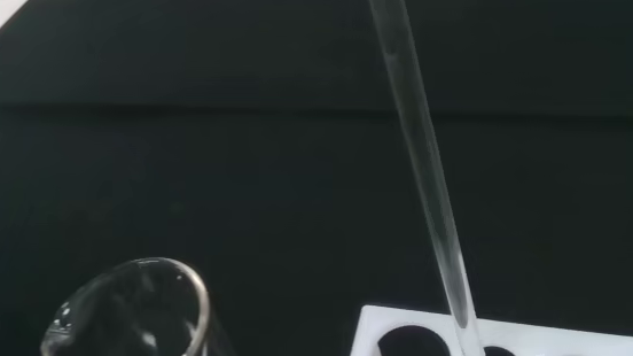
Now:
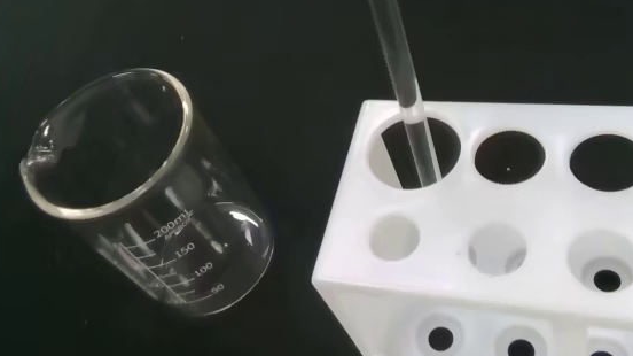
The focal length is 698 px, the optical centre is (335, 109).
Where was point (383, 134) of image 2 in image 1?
[380, 341]
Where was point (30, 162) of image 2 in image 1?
[50, 341]
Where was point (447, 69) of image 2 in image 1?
[424, 257]
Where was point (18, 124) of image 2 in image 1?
[8, 281]
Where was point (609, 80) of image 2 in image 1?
[567, 281]
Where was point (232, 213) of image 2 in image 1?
out of view
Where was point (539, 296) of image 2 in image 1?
out of view
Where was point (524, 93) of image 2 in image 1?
[493, 287]
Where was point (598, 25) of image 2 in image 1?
[555, 227]
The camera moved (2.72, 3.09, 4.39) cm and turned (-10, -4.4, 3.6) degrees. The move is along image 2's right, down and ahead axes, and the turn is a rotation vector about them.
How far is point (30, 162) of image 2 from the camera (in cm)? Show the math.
Match in image 1: (50, 341)
Lens distortion: small
Without the rotation = (50, 341) rotated by (10, 4.4, -3.6) degrees = (132, 222)
Parallax in x = 132 - 30 = 102 px
Pixels from centre = 132 - 335 = -203 px
Depth = (focal length * move right - pixels from centre * move ahead) / parallax = (698 * 2.72 - (-203) * 4.39) / 102 = (1898.56 - (-891.17)) / 102 = 2789.73 / 102 = 27.4 cm
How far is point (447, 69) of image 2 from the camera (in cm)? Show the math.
Match in image 1: (424, 257)
Lens distortion: small
Without the rotation = (424, 257) rotated by (10, 4.4, -3.6) degrees = (482, 127)
Parallax in y = 127 - 69 = 58 px
Pixels from centre = 127 - 109 = 18 px
Depth = (focal length * move down - pixels from centre * move ahead) / parallax = (698 * 3.09 - 18 * 4.39) / 58 = (2156.82 - 79.02) / 58 = 2077.8 / 58 = 35.8 cm
